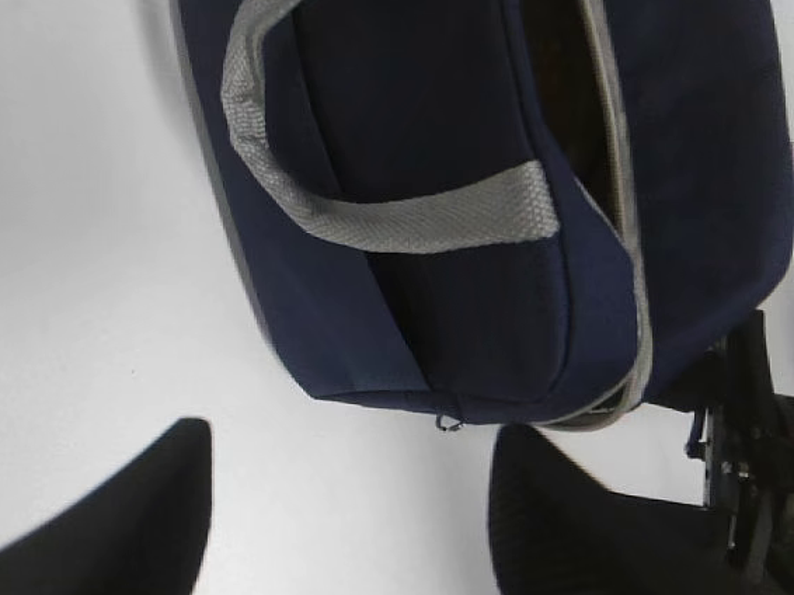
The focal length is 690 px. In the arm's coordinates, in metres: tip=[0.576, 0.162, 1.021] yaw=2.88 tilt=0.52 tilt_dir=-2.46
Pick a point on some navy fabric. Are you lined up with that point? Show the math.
Navy fabric: pixel (702, 82)
Spot straight below the gripper: (195, 386)
Offset right in the image ≈ 0.130 m
Offset up in the image ≈ 0.105 m
Image right, in the arm's axes = (cos(yaw), sin(yaw)) = (cos(2.88), sin(2.88)) = (-0.966, 0.259)
Image up, in the arm's axes = (-sin(yaw), cos(yaw)) = (-0.259, -0.966)
Move = offset right · image right + offset up · image up = 0.130 · (-0.966, 0.259) + 0.105 · (-0.259, -0.966) = (-0.153, -0.068) m
Target = tip + move = (0.576, 0.162) + (-0.153, -0.068) = (0.423, 0.094) m
Distance to move = √((-0.153)² + (-0.068)²) = 0.167 m
Lined up (within 0.02 m)? 0.167 ≥ 0.02, so no
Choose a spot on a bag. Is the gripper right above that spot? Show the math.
Bag: pixel (508, 201)
Spot straight below the gripper: (195, 386)
Offset right in the image ≈ 0.046 m
Offset up in the image ≈ 0.058 m
Image right, in the arm's axes = (cos(yaw), sin(yaw)) = (cos(2.88), sin(2.88)) = (-0.966, 0.259)
Image up, in the arm's axes = (-sin(yaw), cos(yaw)) = (-0.259, -0.966)
Move = offset right · image right + offset up · image up = 0.046 · (-0.966, 0.259) + 0.058 · (-0.259, -0.966) = (-0.059, -0.044) m
Target = tip + move = (0.576, 0.162) + (-0.059, -0.044) = (0.517, 0.118) m
Distance to move = √((-0.059)² + (-0.044)²) = 0.074 m
Lined up (within 0.02 m)? 0.074 ≥ 0.02, so no
